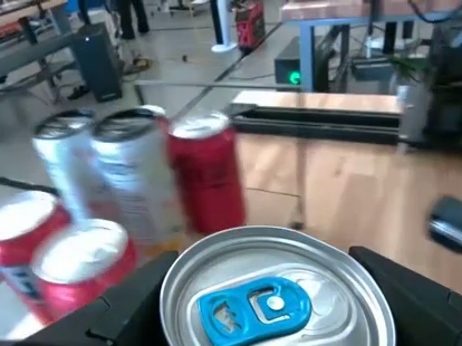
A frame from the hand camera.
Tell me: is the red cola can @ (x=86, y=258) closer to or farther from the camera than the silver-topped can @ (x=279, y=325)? farther
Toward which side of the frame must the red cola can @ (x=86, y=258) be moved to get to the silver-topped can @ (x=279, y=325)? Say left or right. right
